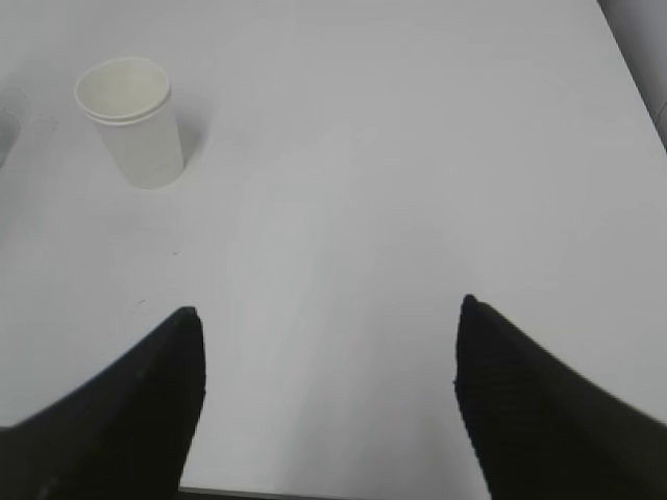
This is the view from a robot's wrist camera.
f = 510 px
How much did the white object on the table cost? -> The photo doesn't show its price, so I can't tell.
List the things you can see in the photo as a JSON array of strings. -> ["white tabletop", "white tapered cup-like object", "clear object at the left edge", "two dark gripper fingers"]
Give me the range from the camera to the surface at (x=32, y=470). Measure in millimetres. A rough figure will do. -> 63
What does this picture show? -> A mostly empty white tabletop with a white, tapered, cup-like object near the upper left, part of a clear object at the left edge, and two dark gripper fingers at the bottom.
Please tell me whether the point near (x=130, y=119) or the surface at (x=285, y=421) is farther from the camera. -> point near (x=130, y=119)
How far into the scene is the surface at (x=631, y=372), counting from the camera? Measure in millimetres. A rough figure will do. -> 354
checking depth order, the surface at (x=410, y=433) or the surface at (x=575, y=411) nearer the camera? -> surface at (x=575, y=411)
